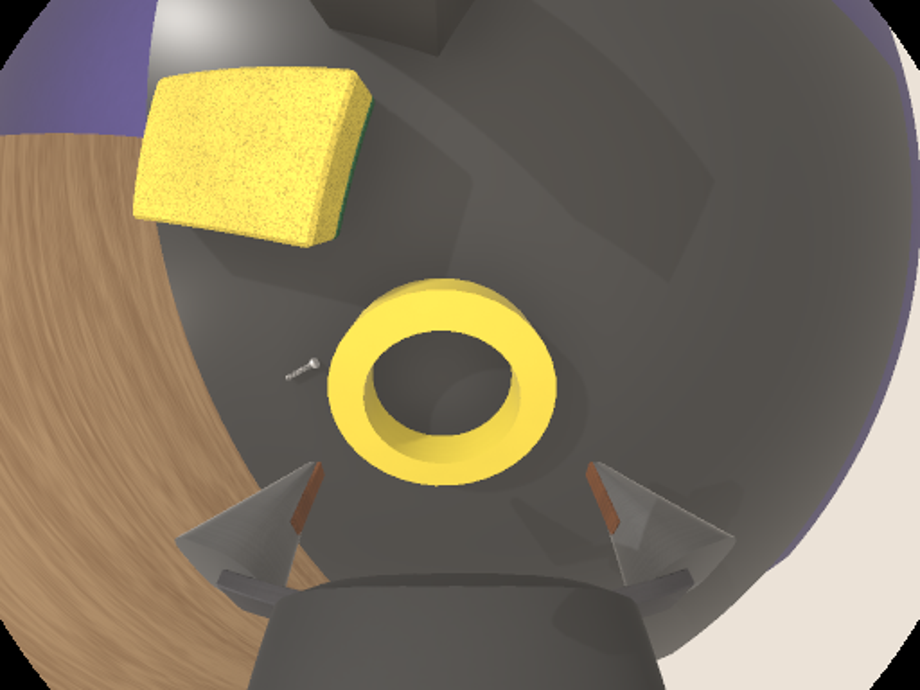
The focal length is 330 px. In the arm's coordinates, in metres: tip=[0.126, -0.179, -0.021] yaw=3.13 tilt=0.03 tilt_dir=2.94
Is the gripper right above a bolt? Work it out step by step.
Bolt: at (311, 365)
Spot straight below the gripper: (451, 377)
Error right in the picture ≈ -0.075 m
Error up in the picture ≈ 0.010 m
Picture right, in the arm's axes = (cos(yaw), sin(yaw)) = (cos(3.13), sin(3.13)) = (-1.000, 0.012)
Picture up, in the arm's axes = (-sin(yaw), cos(yaw)) = (-0.012, -1.000)
Move = error right × picture right + error up × picture up = -0.075 × (-1.000, 0.012) + 0.010 × (-0.012, -1.000) = (0.075, -0.011) m
New position = tip + move = (0.126, -0.179) + (0.075, -0.011) = (0.201, -0.190) m
Distance to move = √(0.075² + (-0.011)²) = 0.076 m
Lined up (within 0.02 m)? 0.076 ≥ 0.02, so no
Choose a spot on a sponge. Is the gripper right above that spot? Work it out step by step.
Sponge: at (254, 151)
Spot straight below the gripper: (451, 377)
Error right in the picture ≈ -0.078 m
Error up in the picture ≈ 0.116 m
Picture right, in the arm's axes = (cos(yaw), sin(yaw)) = (cos(3.13), sin(3.13)) = (-1.000, 0.012)
Picture up, in the arm's axes = (-sin(yaw), cos(yaw)) = (-0.012, -1.000)
Move = error right × picture right + error up × picture up = -0.078 × (-1.000, 0.012) + 0.116 × (-0.012, -1.000) = (0.077, -0.117) m
New position = tip + move = (0.126, -0.179) + (0.077, -0.117) = (0.203, -0.296) m
Distance to move = √(0.077² + (-0.117)²) = 0.140 m
Lined up (within 0.02 m)? 0.140 ≥ 0.02, so no
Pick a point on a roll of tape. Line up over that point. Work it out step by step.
Roll of tape: at (432, 450)
Spot straight below the gripper: (451, 377)
Error right in the picture ≈ -0.012 m
Error up in the picture ≈ -0.039 m
Picture right, in the arm's axes = (cos(yaw), sin(yaw)) = (cos(3.13), sin(3.13)) = (-1.000, 0.012)
Picture up, in the arm's axes = (-sin(yaw), cos(yaw)) = (-0.012, -1.000)
Move = error right × picture right + error up × picture up = -0.012 × (-1.000, 0.012) + (-0.039) × (-0.012, -1.000) = (0.012, 0.039) m
New position = tip + move = (0.126, -0.179) + (0.012, 0.039) = (0.138, -0.140) m
Distance to move = √(0.012² + 0.039²) = 0.041 m
Lined up before moving (within 0.02 m)? 0.041 ≥ 0.02, so no
